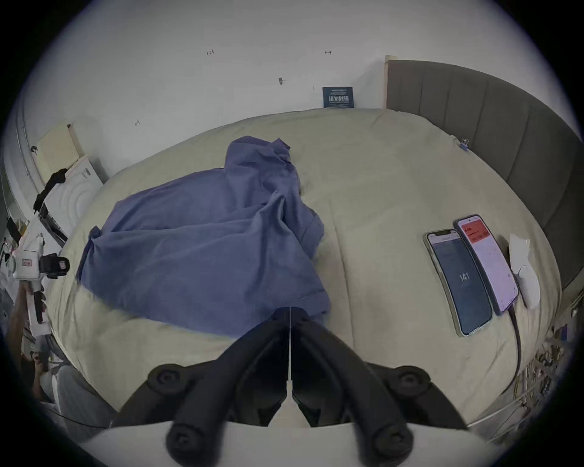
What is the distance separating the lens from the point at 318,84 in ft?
2.418

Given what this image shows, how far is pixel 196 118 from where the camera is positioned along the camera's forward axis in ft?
2.650

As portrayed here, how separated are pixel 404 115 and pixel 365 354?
0.899 m

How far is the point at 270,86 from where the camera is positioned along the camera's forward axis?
28.84 inches

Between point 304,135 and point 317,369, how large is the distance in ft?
1.796

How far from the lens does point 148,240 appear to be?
0.709ft

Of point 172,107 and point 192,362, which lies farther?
point 172,107

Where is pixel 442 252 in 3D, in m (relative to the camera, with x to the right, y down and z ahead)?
(0.211, 0.026, 0.181)

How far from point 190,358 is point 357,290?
8.29 inches

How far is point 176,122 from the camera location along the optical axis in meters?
0.794

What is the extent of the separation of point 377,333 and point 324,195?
0.214m

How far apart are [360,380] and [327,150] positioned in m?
0.424

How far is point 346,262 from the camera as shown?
0.659 feet

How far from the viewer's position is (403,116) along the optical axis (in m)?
0.550

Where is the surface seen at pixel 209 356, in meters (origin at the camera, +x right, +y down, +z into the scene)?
(-0.091, 0.136, 0.146)

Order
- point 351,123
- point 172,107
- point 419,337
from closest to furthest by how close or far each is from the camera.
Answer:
point 419,337 < point 351,123 < point 172,107

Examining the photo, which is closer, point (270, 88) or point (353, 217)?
point (353, 217)

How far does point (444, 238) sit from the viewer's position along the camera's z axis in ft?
0.631

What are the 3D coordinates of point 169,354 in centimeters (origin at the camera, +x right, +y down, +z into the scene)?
(-15.4, 15.2, 14.5)

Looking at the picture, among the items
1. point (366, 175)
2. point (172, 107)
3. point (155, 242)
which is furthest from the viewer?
point (172, 107)

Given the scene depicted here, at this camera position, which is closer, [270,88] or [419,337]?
[419,337]

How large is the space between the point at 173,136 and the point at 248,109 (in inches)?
21.47

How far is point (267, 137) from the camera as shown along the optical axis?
1.654ft
